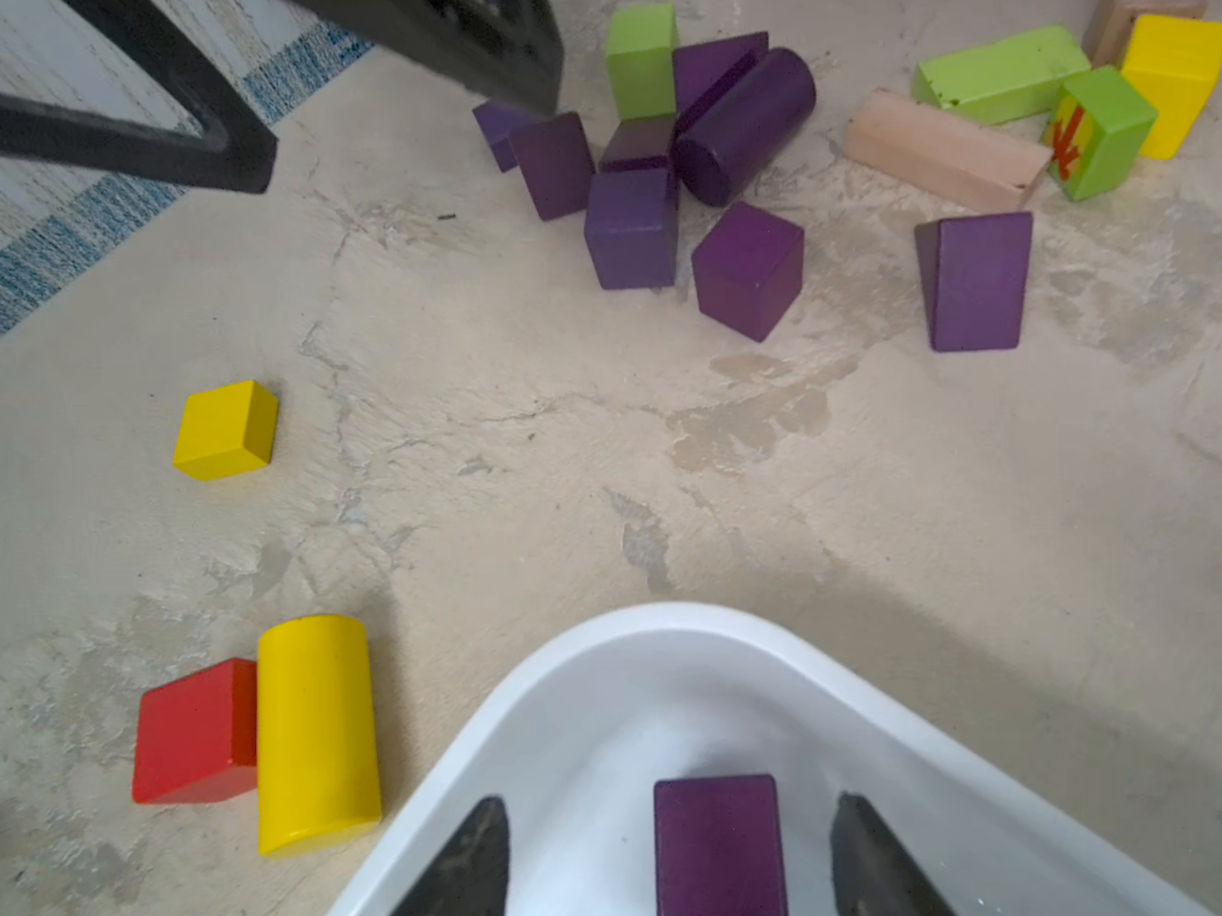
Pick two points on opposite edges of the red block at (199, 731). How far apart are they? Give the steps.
Actual span ≈ 3.4 cm
Edges: (137, 731), (256, 731)
Span in pixels = 256 - 137 = 119 px
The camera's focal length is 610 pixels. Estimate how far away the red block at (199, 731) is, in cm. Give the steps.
Depth = focal length × actual span / span in pixels = 610 × 3.4 / 119 = 17.4 cm
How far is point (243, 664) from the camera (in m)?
0.18
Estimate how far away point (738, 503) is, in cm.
20.7
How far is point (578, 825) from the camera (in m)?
0.17
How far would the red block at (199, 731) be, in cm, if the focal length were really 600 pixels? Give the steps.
Depth = focal length × actual span / span in pixels = 600 × 3.4 / 119 = 17.1 cm
